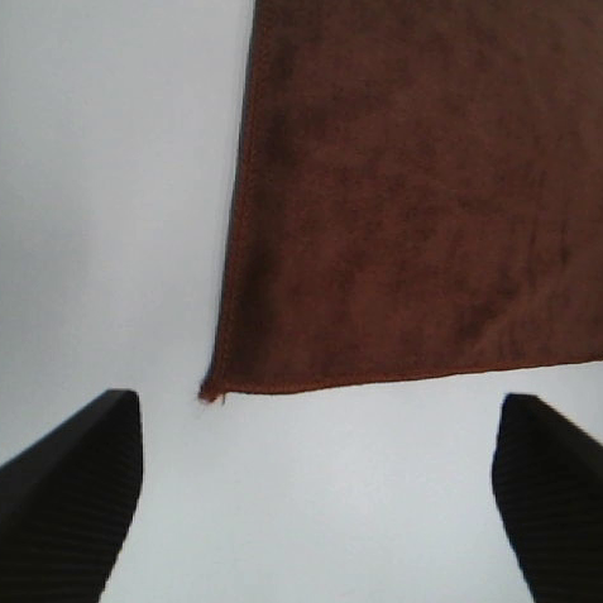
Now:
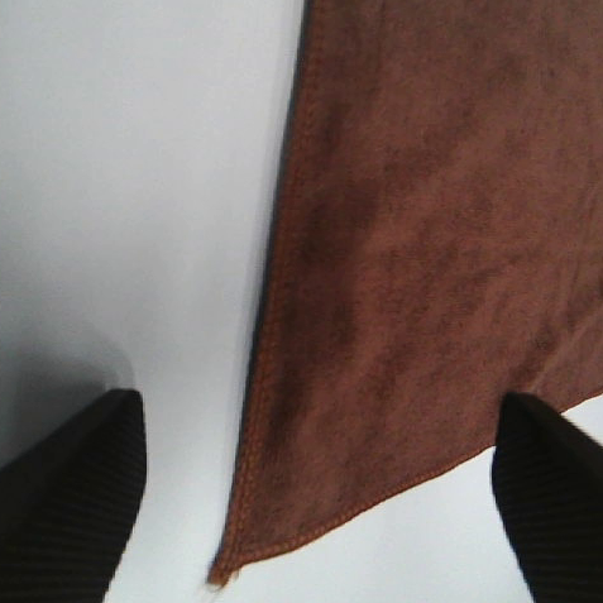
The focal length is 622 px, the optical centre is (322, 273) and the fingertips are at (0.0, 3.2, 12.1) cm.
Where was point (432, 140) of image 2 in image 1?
[373, 86]
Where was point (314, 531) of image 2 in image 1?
[289, 386]
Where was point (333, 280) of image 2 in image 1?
[293, 176]
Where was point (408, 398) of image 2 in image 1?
[369, 298]
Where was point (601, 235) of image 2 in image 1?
[555, 207]
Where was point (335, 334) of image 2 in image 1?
[298, 221]
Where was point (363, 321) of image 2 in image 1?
[322, 218]
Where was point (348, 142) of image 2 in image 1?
[299, 73]
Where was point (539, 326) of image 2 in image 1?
[498, 273]
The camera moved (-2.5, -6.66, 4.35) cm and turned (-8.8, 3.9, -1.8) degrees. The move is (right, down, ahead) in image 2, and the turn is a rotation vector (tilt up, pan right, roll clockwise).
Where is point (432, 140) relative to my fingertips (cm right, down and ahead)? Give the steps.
In image 1: (373, 86)
Lens distortion: small
Corrected for the turn = (373, 86) rotated by (8.8, -3.9, 1.8) degrees = (340, -22)
Parallax in y = -22 - 140 = -162 px
Pixels from centre = -22 - 273 = -295 px
Depth = (focal length * move down - pixels from centre * move ahead) / parallax = (622 * (-6.66) - (-295) * 4.35) / (-162) = (-4142.52 - (-1283.25)) / (-162) = -2859.27 / (-162) = 17.6 cm
Right of the camera = (x - centre x) * depth / focal length = (432 - 322) * 17.6 / 622 = 3.1 cm
Down from the camera = (y - centre y) * depth / focal length = (140 - 273) * 17.6 / 622 = -3.8 cm
From the fingertips = (right, down, depth) - fingertips = (3.1, -3.8, 17.6) - (0.0, 3.2, 12.1) = (3.1, -7.0, 5.5) cm
Between the fingers? no
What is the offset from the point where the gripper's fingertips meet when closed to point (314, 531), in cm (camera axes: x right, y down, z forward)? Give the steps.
In image 1: (289, 386)
Lens distortion: small
Corrected for the turn = (289, 386) rotated by (8.8, -3.9, 1.8) degrees = (245, 288)
Parallax in y = 288 - 531 = -243 px
Pixels from centre = 288 - 273 = 15 px
Depth = (focal length * move down - pixels from centre * move ahead) / parallax = (622 * (-6.66) - 15 * 4.35) / (-243) = (-4142.52 - 65.25) / (-243) = -4207.77 / (-243) = 17.3 cm
Right of the camera = (x - centre x) * depth / focal length = (314 - 322) * 17.3 / 622 = -0.2 cm
Down from the camera = (y - centre y) * depth / focal length = (531 - 273) * 17.3 / 622 = 7.2 cm
From the fingertips = (right, down, depth) - fingertips = (-0.2, 7.2, 17.3) - (0.0, 3.2, 12.1) = (-0.2, 4.0, 5.2) cm
Between the fingers? no
